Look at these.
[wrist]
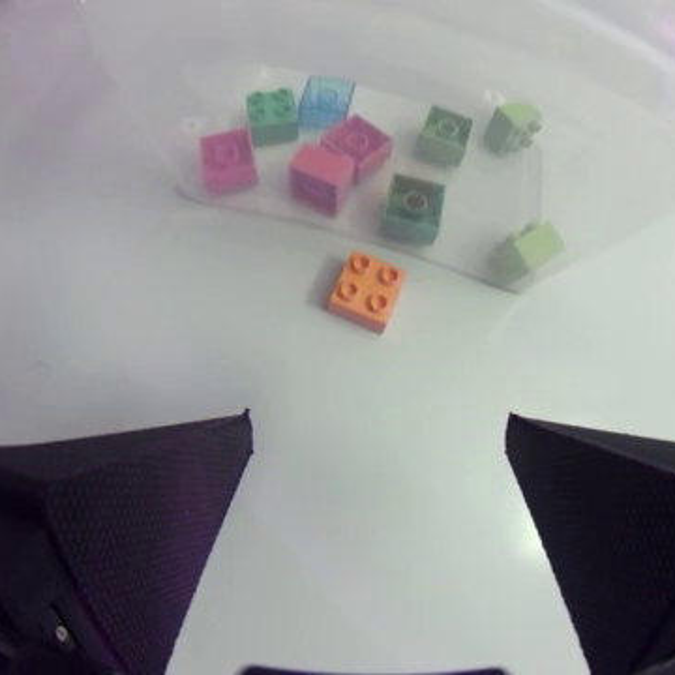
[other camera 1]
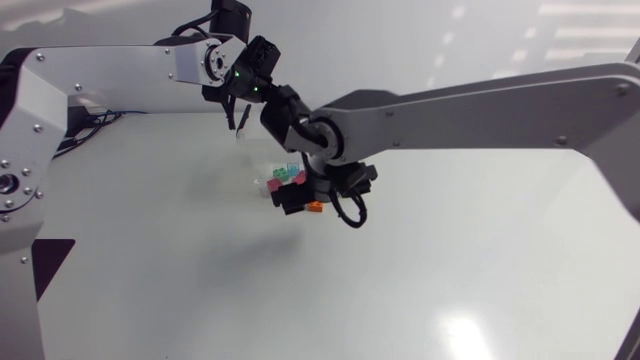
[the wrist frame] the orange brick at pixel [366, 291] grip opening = 3.2 cm.
